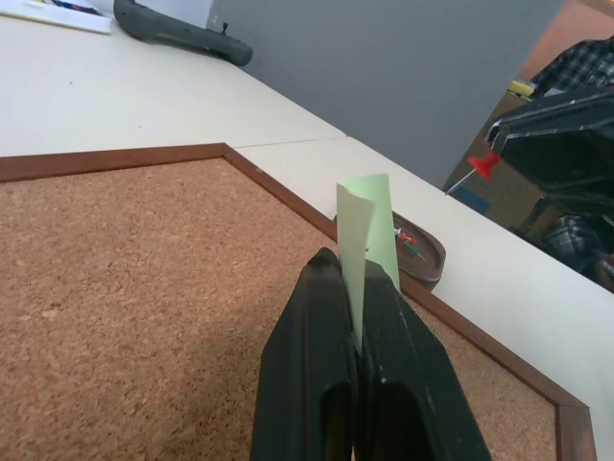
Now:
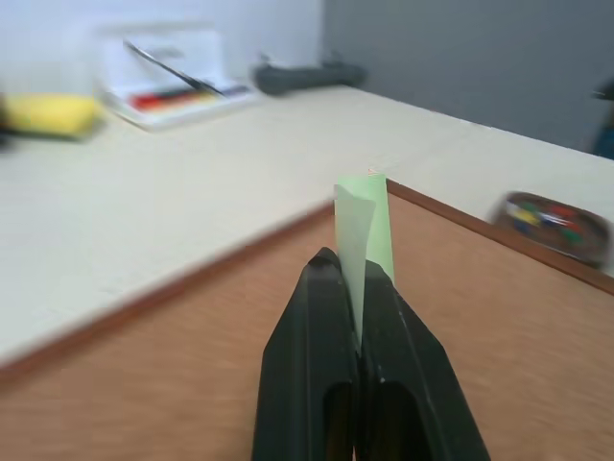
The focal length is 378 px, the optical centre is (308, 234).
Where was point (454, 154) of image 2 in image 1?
[316, 151]
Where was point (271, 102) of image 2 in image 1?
[128, 41]
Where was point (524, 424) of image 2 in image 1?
out of view
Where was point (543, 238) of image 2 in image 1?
hidden
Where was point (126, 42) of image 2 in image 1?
out of view
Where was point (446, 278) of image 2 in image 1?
[260, 267]
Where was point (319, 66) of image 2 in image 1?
[202, 28]
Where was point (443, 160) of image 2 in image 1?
[303, 153]
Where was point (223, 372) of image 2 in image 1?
out of view
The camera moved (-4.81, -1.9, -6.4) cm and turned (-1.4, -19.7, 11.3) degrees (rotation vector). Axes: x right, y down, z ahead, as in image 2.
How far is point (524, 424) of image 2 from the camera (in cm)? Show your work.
Match in image 1: out of view, so can't triangulate
Depth by eye: about 17.1 cm
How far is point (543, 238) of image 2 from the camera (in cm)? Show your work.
Match in image 1: hidden, so can't triangulate
Depth by eye: about 29.9 cm
